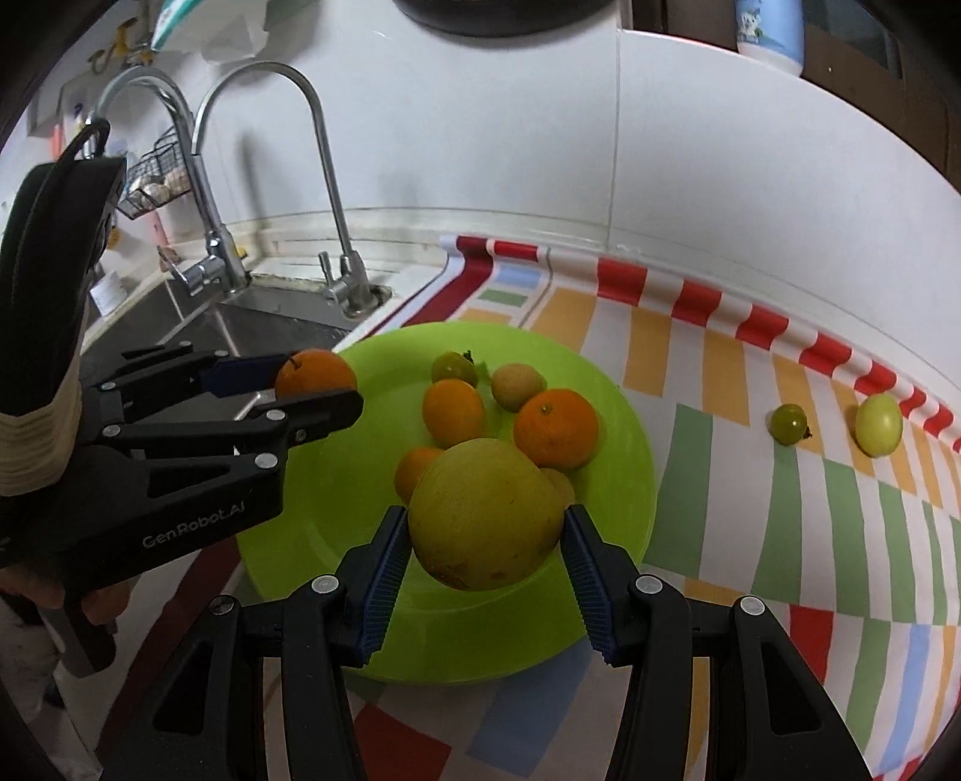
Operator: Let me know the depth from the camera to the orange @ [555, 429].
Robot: 16.6 centimeters
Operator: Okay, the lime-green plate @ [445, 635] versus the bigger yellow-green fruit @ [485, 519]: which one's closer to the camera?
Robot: The bigger yellow-green fruit
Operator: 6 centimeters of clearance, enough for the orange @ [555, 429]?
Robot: Yes
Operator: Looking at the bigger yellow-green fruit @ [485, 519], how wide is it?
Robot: 4.6 centimeters
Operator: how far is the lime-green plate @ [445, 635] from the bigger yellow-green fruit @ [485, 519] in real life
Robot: 6.4 centimeters
